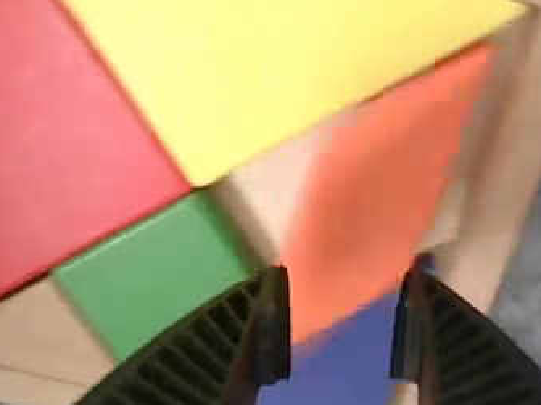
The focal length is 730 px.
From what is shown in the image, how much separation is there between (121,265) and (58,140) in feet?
0.10

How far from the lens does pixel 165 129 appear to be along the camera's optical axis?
0.469 feet

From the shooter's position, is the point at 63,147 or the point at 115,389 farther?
the point at 63,147

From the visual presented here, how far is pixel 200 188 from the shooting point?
149 mm

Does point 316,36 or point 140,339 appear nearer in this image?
point 316,36

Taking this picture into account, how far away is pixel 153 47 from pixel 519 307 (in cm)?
9.4

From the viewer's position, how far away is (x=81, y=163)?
0.483 ft

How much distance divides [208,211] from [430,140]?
0.05 metres

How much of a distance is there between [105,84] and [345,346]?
75mm

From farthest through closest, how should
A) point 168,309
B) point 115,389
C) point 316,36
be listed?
point 168,309
point 316,36
point 115,389

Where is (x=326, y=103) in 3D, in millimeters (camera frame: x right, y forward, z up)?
(11, 138, 19)

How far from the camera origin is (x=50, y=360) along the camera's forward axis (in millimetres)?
168

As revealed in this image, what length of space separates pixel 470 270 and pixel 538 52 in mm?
47

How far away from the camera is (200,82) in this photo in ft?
0.46

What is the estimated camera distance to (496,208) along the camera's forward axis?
143 millimetres

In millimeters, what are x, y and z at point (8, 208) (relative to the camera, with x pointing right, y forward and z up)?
(-53, 153, -1)

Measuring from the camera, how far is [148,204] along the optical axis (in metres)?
0.15

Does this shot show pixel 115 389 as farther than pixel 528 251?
No

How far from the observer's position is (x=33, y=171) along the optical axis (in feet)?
0.49

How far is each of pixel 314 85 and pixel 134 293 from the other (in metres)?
0.06

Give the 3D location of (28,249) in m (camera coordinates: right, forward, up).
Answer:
(-0.050, 0.156, -0.010)

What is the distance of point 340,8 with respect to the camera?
130mm

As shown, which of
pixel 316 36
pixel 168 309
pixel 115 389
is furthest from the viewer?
pixel 168 309
